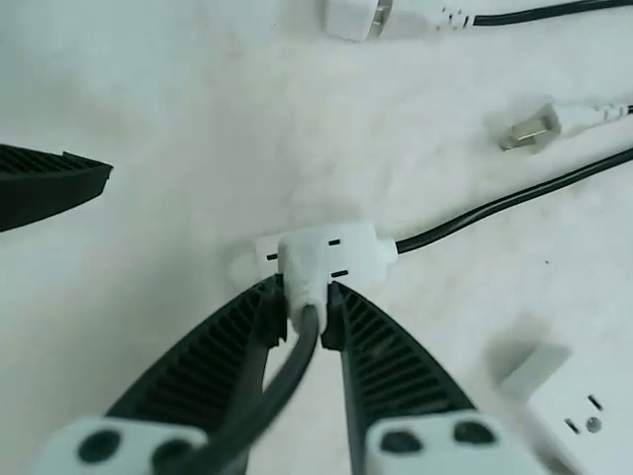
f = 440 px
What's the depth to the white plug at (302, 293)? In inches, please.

5.1 in

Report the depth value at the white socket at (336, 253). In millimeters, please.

177 mm

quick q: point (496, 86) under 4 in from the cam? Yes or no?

No

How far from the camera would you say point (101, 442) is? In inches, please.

2.9 in

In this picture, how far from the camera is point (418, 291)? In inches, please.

7.2 in

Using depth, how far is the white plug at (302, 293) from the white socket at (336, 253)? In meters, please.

0.050 m

